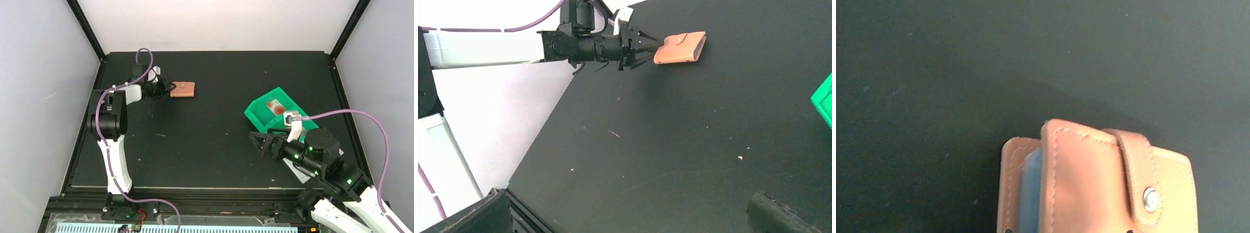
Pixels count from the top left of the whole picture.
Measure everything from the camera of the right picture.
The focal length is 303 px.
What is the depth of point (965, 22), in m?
0.104
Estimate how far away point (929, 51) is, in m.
0.096
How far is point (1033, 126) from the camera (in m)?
0.122
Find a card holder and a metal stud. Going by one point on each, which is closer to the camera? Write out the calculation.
Card holder: pixel (1086, 212), depth: about 10.7 cm
Metal stud: pixel (1151, 198), depth: about 12.9 cm
Depths: 10.7 < 12.9
Closer: card holder
